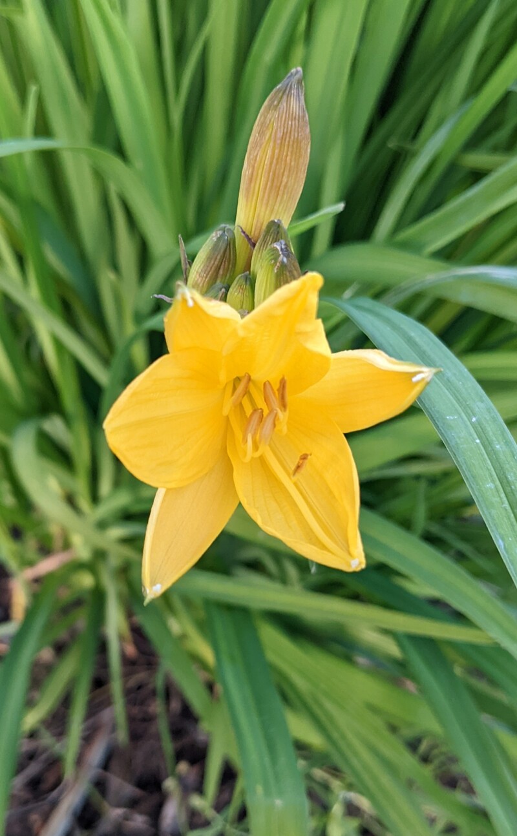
Could you estimate how far the flower bud seen at <273, 161> is from the camera in inches? Reply in plain English. -> Estimated at 6 in.
What's the distance to the cluster of flower buds seen at <260, 209> from the camera position in inches? Reply in plain English. -> Estimated at 6 in.
How far are the pointed petal seen at <305, 490> and the green bud sheath seen at <213, 261> from each other in inches? Reply in plain English. -> Roughly 2 in.
what is distance of the pointed petal seen at <305, 490> to the camera
Answer in inches. Reply in plain English. -> Depth: 6 in.
Can you tell how far the green bud sheath seen at <213, 261> is from the camera in inches? Reply in plain English. -> It's roughly 6 in from the lens.
What's the as-the-crow-flies distance from the surface at <243, 297> to the cluster of flower buds seen at <260, 209> in inches? Reply in plain English. -> Roughly 1 in in a straight line.
